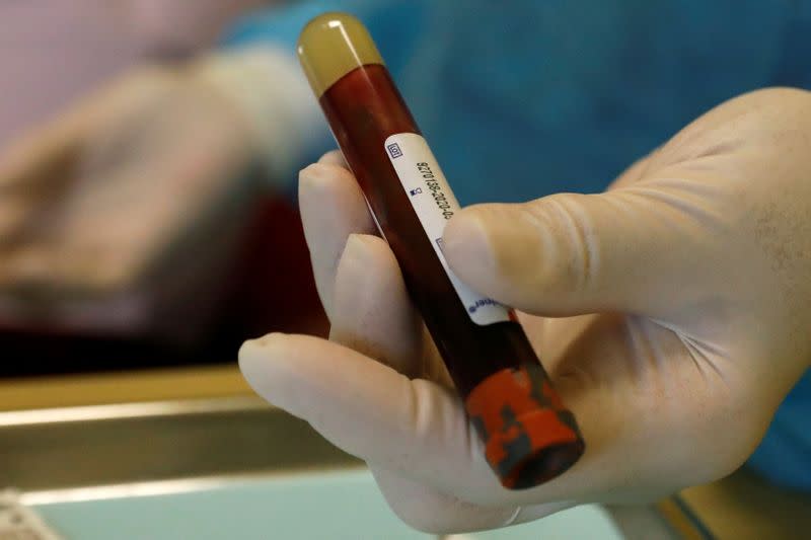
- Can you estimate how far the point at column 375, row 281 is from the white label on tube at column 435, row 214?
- 0.018 meters
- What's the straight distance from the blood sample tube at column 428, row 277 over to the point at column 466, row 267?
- 0.013 meters
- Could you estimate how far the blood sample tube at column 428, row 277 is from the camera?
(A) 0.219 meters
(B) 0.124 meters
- (A)
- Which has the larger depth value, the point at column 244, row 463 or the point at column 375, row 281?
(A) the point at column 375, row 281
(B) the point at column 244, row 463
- (B)
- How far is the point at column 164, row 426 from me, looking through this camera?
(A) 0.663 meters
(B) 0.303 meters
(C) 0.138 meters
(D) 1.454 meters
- (B)
